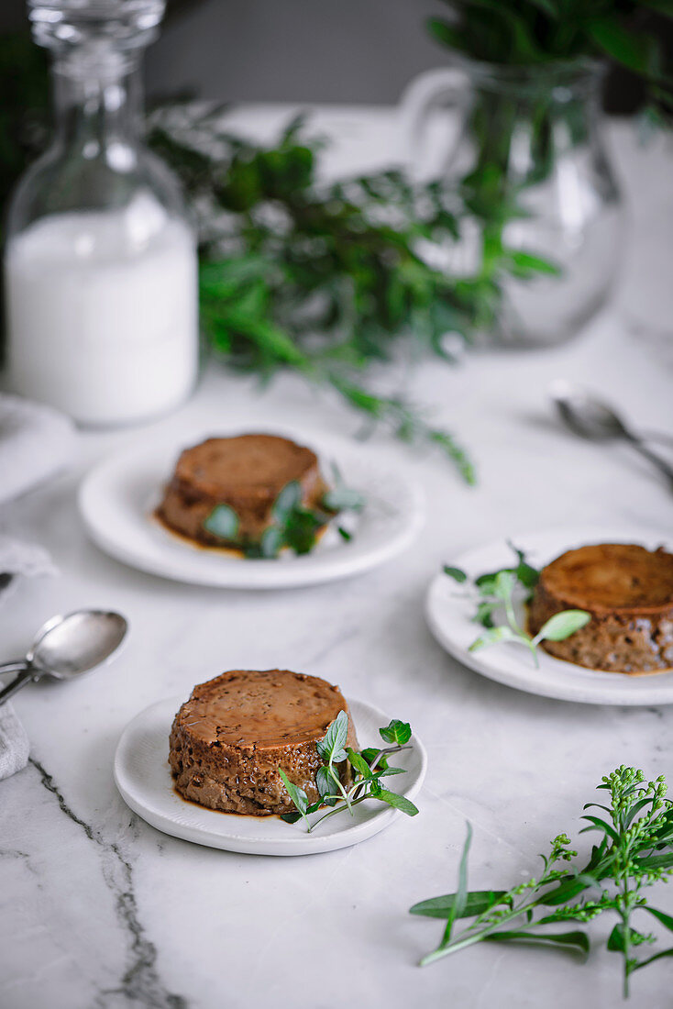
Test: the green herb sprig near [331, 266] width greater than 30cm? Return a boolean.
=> False
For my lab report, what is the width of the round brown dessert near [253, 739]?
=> 7.1cm.
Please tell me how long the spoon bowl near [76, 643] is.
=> 4.6cm.
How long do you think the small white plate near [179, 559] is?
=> 16.3cm.
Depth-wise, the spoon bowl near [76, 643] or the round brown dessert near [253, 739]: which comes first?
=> The round brown dessert.
